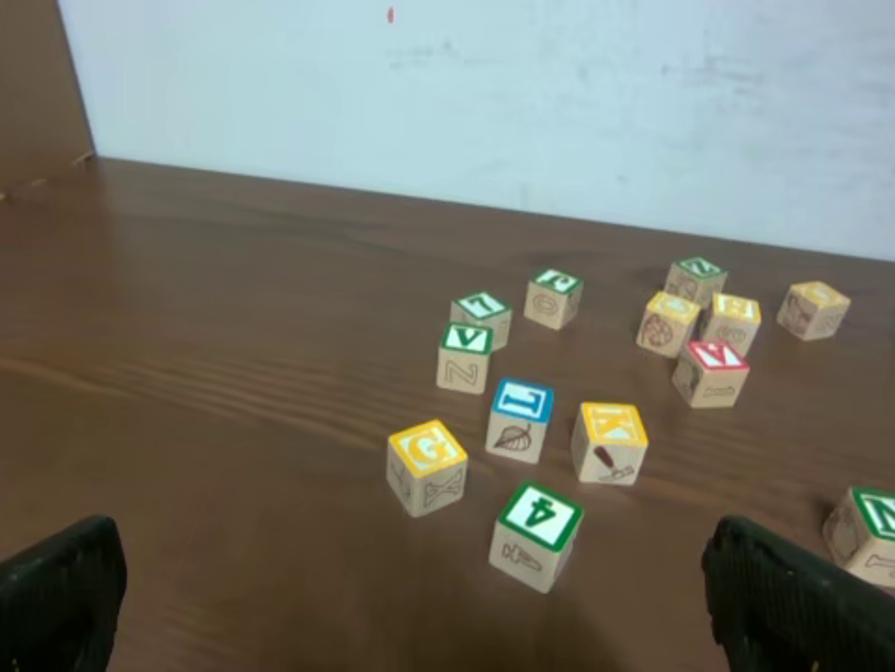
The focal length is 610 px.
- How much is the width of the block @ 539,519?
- about 3.2 cm
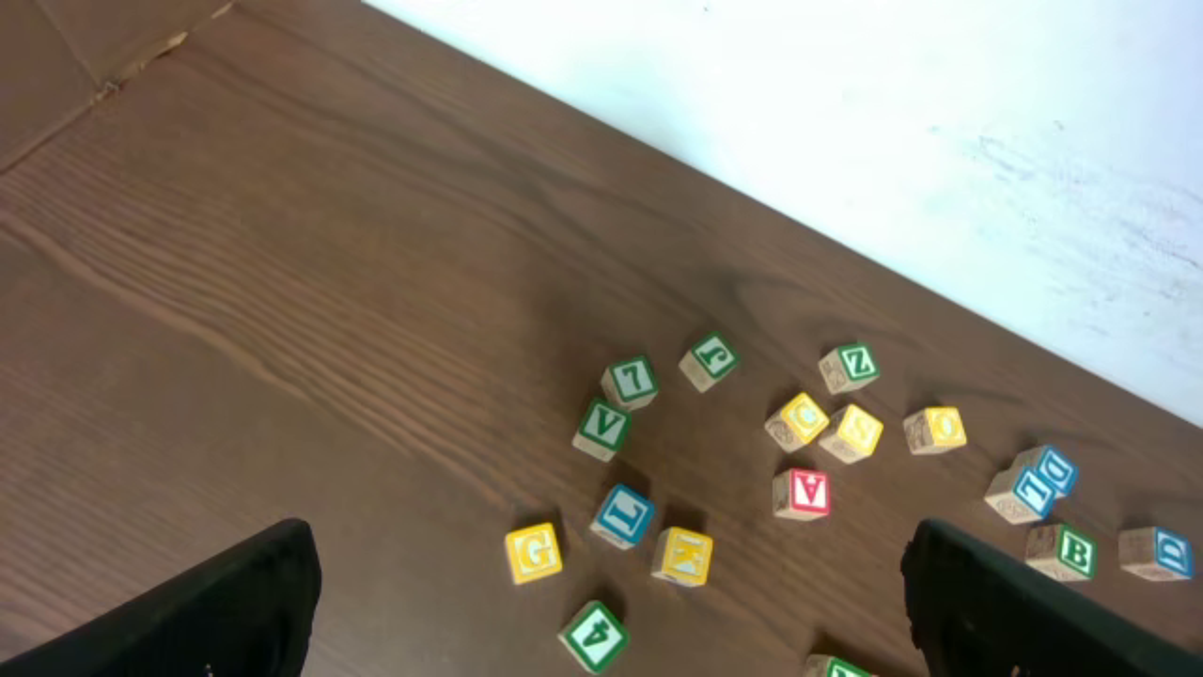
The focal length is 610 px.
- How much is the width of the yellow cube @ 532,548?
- about 3.1 cm
